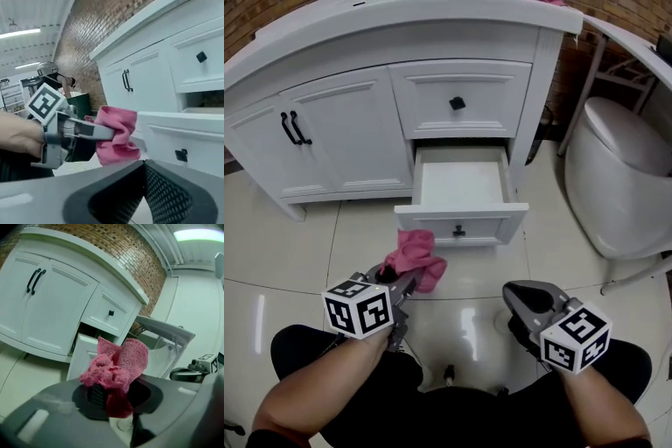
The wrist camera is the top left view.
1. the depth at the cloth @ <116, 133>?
roughly 25.1 cm
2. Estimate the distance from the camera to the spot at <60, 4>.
roughly 261.2 cm
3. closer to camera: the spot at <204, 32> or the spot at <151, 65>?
the spot at <204, 32>
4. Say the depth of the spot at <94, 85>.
roughly 236.2 cm
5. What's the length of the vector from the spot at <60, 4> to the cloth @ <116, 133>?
roughly 385.2 cm
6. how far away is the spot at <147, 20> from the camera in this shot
roughly 42.9 cm
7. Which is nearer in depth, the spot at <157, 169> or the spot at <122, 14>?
the spot at <157, 169>
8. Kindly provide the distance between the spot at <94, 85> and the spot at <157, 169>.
roughly 236.2 cm
